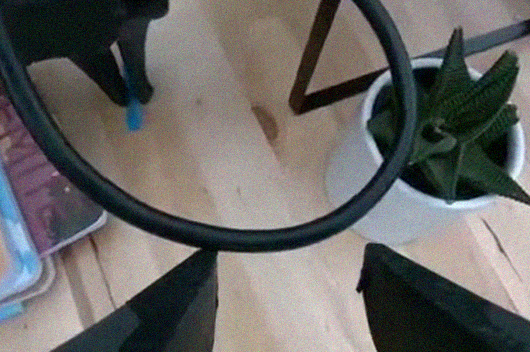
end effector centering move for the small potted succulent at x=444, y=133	7 centimeters right and 1 centimeter up.
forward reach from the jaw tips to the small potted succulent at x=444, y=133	8 centimeters.
